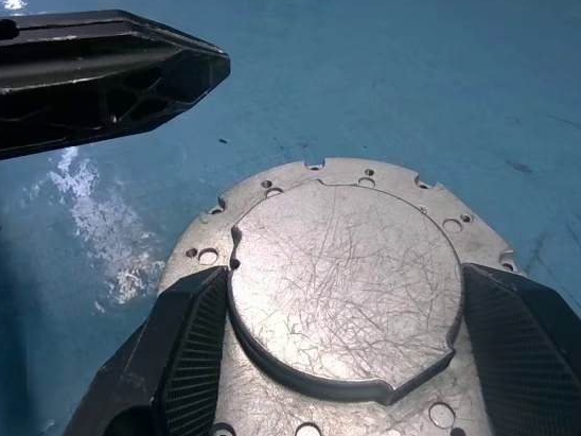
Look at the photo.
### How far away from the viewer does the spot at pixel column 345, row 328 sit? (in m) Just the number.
0.091

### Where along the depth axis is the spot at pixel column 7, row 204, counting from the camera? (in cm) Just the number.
16.8

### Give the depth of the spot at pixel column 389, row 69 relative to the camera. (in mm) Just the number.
262

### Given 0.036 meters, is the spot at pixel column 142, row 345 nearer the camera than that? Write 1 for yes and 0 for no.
0

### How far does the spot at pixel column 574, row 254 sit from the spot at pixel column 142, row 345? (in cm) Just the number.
17.3

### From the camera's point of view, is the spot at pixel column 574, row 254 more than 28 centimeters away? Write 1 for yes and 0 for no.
0

